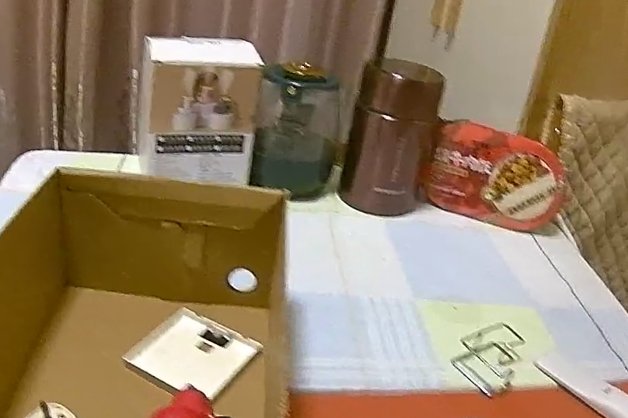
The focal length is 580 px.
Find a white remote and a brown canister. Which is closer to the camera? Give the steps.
White remote: at (622, 410), depth ≈ 50.8 cm
Brown canister: at (394, 133), depth ≈ 71.4 cm
Compare the depths: 50.8 < 71.4
Answer: white remote
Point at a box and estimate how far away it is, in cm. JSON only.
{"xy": [200, 84], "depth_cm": 62.1}
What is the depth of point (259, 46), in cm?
148.3
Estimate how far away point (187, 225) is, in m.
0.496
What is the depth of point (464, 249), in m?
0.740
